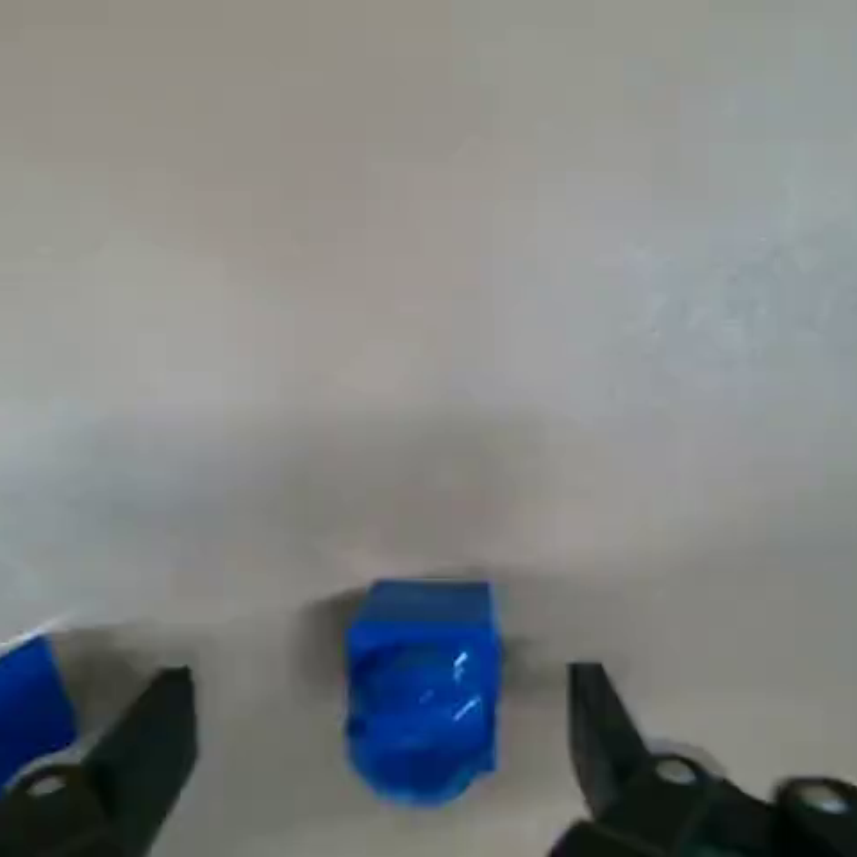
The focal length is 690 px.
According to the wrist camera, the blue block at (x=425, y=647) sits relative to the claw's center line at 1.3 centimeters up.
The TCP must translate sideways to align with the blue block at (x=425, y=647), by 0.9 centimeters to the right.
